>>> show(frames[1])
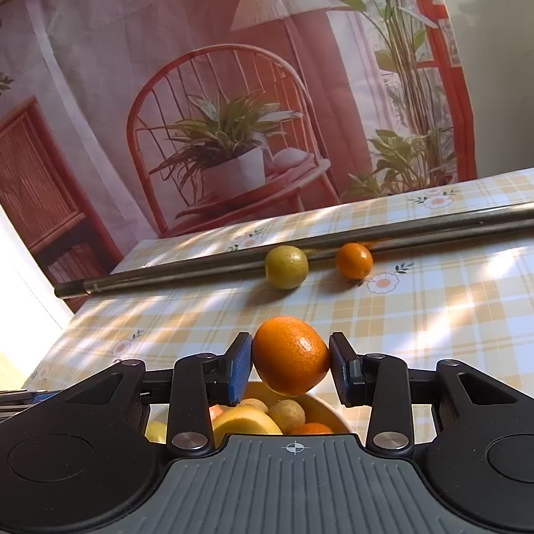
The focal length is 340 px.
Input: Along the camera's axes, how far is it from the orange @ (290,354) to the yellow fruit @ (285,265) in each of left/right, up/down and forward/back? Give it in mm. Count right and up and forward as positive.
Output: -7, 31, 225
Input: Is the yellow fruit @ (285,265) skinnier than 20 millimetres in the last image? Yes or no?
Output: No.
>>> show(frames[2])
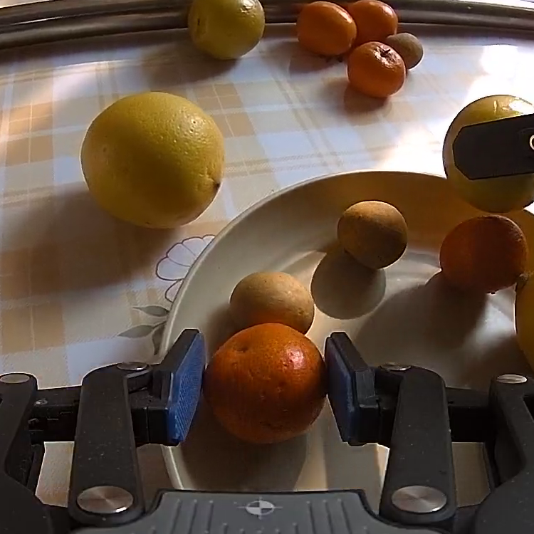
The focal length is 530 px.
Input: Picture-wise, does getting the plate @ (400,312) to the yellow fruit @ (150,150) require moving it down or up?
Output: up
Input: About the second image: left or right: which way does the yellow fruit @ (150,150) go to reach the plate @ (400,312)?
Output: right
